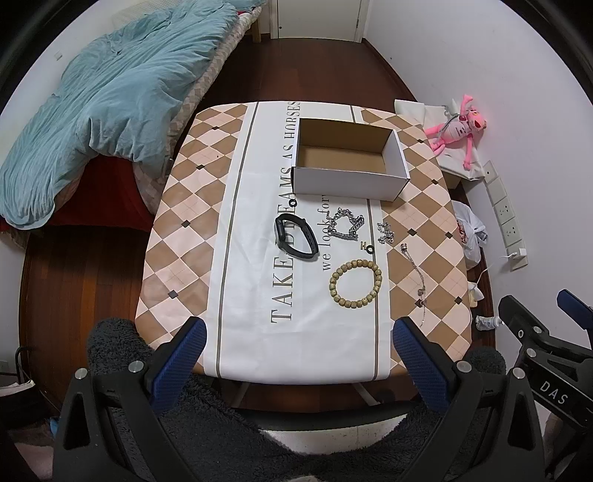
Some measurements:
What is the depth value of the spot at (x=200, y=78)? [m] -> I'd estimate 0.518 m.
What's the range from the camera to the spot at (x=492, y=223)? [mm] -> It's about 660 mm away.
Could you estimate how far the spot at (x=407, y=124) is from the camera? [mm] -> Depth: 449 mm.
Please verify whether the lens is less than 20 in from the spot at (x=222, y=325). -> Yes
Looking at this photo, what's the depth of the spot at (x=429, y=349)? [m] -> Depth: 0.077 m.
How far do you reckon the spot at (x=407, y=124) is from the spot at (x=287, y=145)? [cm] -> 31.1 cm or so.
